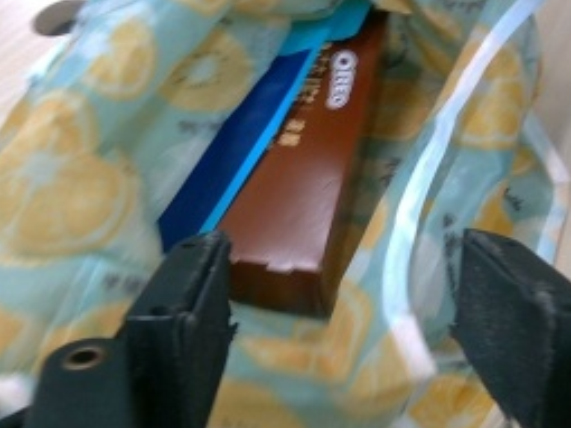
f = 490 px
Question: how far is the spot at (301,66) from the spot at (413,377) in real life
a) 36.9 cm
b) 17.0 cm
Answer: b

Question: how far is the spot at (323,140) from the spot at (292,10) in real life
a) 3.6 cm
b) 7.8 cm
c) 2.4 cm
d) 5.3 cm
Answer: b

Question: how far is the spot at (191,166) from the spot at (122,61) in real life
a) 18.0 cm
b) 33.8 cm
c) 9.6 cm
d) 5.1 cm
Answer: d

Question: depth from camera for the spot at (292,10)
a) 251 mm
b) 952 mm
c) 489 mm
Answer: a

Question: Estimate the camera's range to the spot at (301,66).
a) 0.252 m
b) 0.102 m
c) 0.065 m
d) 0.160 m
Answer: a

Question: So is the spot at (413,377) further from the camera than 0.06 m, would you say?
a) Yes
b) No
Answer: a

